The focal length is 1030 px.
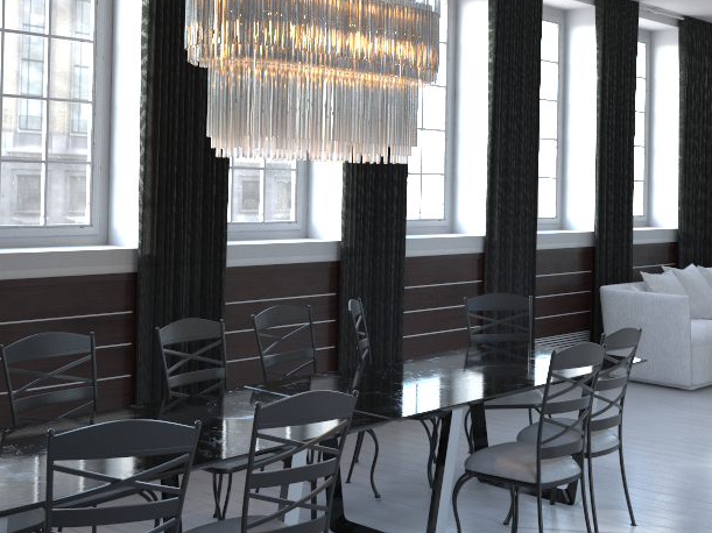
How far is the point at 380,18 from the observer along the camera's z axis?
4111 mm

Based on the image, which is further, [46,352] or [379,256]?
[379,256]

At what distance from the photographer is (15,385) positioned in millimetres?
5326

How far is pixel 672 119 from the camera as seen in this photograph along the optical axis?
10064 millimetres

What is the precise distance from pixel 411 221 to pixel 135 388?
9.06 feet

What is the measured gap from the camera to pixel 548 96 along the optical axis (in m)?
9.01

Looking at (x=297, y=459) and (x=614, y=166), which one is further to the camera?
(x=614, y=166)

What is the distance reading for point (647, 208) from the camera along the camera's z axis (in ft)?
33.8

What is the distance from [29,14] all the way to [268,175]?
1891 mm

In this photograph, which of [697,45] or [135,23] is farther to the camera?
[697,45]

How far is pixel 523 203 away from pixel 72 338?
4566mm

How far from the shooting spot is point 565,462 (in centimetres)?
438

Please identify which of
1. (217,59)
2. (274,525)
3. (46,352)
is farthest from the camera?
(46,352)

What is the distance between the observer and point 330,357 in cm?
685

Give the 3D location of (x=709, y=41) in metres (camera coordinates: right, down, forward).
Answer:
(3.59, -2.28, 10.18)

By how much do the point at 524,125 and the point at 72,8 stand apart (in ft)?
12.4

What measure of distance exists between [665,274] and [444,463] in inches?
211

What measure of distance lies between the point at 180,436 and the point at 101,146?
133 inches

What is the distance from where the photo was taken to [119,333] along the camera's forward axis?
18.8 ft

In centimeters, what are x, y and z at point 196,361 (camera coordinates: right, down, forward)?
(-91, 54, 603)

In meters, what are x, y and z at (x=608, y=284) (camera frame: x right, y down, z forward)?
(2.22, 0.16, 9.04)

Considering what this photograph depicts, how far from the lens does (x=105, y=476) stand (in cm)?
282

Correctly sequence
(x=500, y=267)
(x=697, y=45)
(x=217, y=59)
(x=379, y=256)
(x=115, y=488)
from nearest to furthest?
(x=115, y=488) → (x=217, y=59) → (x=379, y=256) → (x=500, y=267) → (x=697, y=45)
